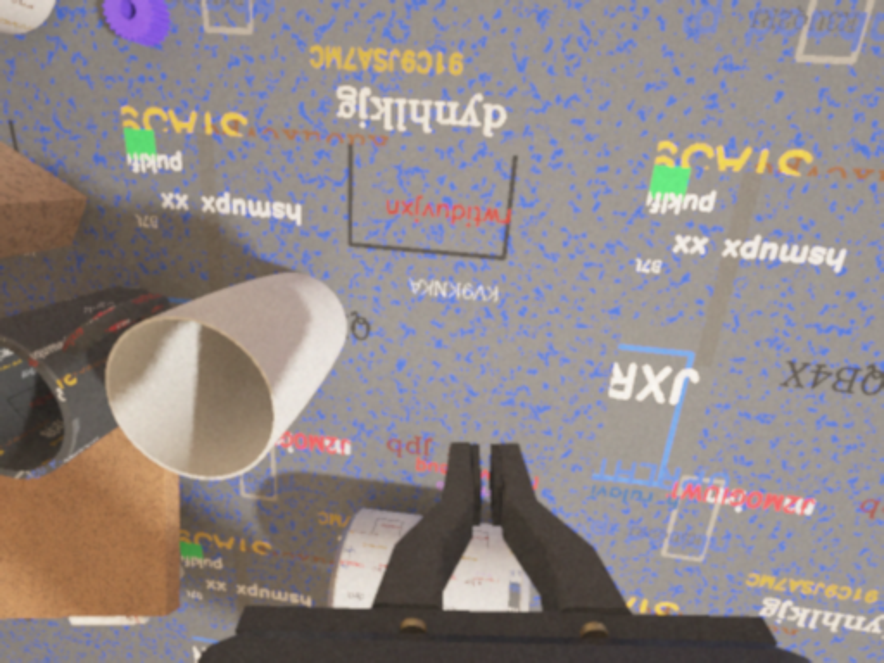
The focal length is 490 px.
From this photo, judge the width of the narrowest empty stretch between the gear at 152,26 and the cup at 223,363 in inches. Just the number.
5
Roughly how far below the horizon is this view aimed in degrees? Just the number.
70
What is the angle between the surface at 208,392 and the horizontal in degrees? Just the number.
88
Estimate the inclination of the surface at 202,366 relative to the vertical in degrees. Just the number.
3
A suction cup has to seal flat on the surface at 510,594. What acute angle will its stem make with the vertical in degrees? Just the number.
45
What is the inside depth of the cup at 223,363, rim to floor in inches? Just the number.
4
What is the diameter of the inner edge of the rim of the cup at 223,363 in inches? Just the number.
3
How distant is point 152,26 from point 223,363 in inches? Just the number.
7
